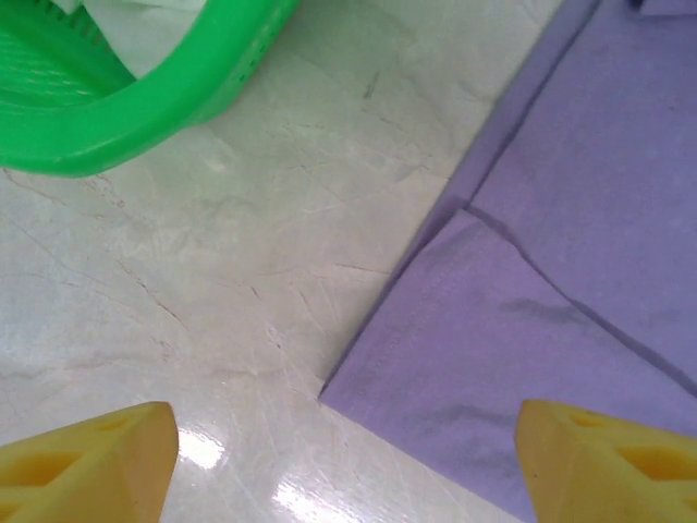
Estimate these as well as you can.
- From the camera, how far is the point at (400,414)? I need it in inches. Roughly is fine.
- The depth is 8 in.
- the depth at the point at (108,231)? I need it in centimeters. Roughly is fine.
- The camera is 20 cm from the point at (108,231).
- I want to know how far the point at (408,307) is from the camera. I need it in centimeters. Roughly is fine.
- I'd say 20 cm.
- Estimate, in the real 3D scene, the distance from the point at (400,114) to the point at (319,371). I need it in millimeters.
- Roughly 124 mm.
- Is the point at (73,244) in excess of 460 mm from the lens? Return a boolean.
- false
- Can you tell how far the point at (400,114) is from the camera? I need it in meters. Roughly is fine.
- I'd estimate 0.19 m.
